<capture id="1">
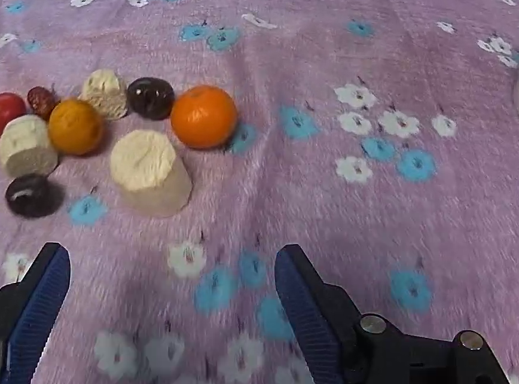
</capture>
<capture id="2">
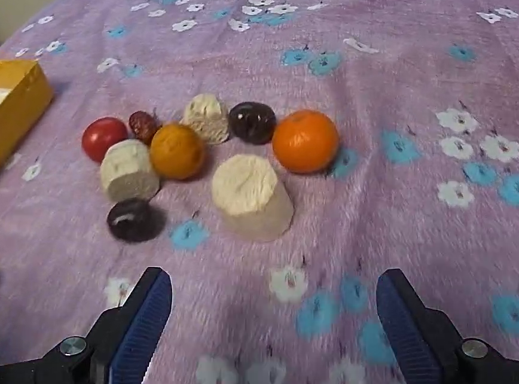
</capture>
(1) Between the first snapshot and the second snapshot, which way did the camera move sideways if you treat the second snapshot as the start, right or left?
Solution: Right
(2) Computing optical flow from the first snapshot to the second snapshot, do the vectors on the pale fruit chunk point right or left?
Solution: Right
